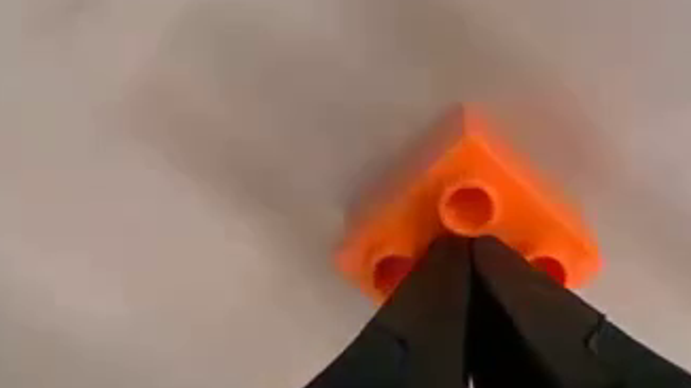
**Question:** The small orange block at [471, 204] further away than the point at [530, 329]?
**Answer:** Yep

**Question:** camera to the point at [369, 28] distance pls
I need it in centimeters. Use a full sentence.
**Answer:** The camera sees the point at [369, 28] at a depth of 11.8cm.

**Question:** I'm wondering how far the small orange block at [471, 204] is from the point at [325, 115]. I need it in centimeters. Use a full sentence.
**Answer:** The real-world distance between the point at [325, 115] and the small orange block at [471, 204] is approximately 3.1cm.

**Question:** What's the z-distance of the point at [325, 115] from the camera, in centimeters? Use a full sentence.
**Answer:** The camera sees the point at [325, 115] at a depth of 12.5cm.

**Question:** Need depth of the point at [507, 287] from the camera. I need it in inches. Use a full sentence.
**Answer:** From the viewpoint of this photo, the point at [507, 287] is 3.3in away.

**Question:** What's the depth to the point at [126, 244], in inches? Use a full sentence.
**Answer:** The point at [126, 244] appears at a camera distance of 5.5in.

